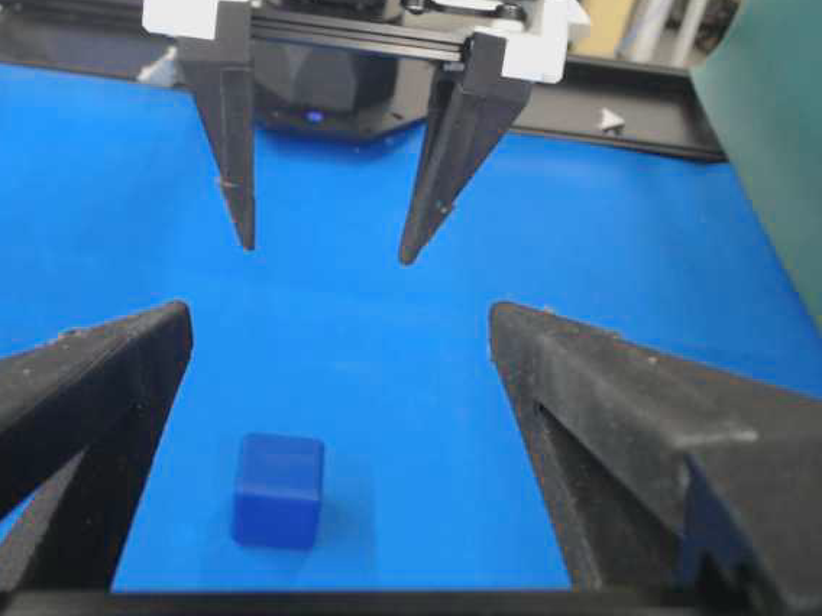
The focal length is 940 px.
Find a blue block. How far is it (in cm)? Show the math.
Location: (280, 472)
Opposite edges: (273, 547), (283, 437)
Span in pixels = √((283 - 273)² + (547 - 437)²) = 110 px
Real span ≈ 5.3 cm
Depth = focal length · real span / span in pixels = 940 · 5.3 / 110 = 45.3 cm
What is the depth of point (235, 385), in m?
0.535
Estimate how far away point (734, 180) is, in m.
0.811
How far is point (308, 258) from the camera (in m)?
0.639
